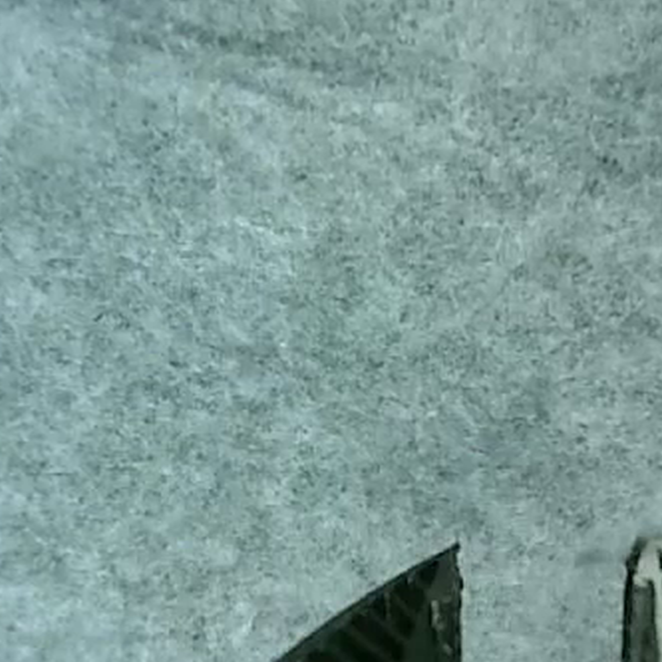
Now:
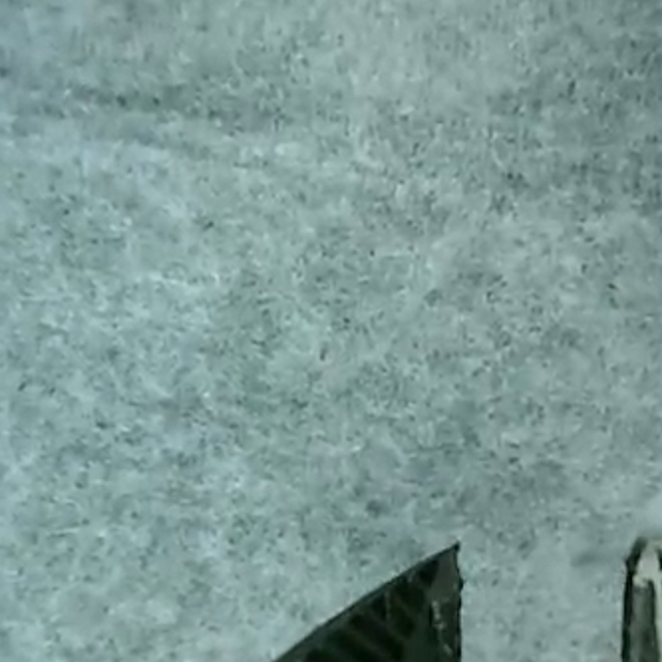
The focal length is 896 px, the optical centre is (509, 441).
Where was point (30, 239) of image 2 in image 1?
[119, 170]
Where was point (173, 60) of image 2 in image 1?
[280, 5]
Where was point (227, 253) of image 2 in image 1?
[317, 207]
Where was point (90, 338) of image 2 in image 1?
[171, 277]
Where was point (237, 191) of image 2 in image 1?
[332, 146]
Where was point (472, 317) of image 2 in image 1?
[555, 295]
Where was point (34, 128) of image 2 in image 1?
[131, 57]
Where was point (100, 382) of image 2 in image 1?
[177, 321]
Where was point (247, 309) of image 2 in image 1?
[331, 264]
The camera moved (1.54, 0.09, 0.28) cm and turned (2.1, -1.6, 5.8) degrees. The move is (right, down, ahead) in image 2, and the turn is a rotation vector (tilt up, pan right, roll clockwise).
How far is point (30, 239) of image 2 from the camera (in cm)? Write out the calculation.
Match in image 1: (119, 170)
Lens distortion: small
With the camera's turn undone = (119, 170) rotated by (-2.1, 1.6, -5.8) degrees = (129, 247)
Parallax in x = 129 - 30 = 99 px
Pixels from centre = 129 - 509 = -380 px
Depth = (focal length * move right - pixels from centre * move ahead) / parallax = (896 * 1.54 - (-380) * 0.28) / 99 = (1379.84 - (-106.4)) / 99 = 1486.24 / 99 = 15.0 cm
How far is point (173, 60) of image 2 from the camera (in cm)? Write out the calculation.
Match in image 1: (280, 5)
Lens distortion: small
With the camera's turn undone = (280, 5) rotated by (-2.1, 1.6, -5.8) degrees = (270, 71)
Parallax in x = 270 - 173 = 97 px
Pixels from centre = 270 - 509 = -239 px
Depth = (focal length * move right - pixels from centre * move ahead) / parallax = (896 * 1.54 - (-239) * 0.28) / 97 = (1379.84 - (-66.92)) / 97 = 1446.76 / 97 = 14.9 cm
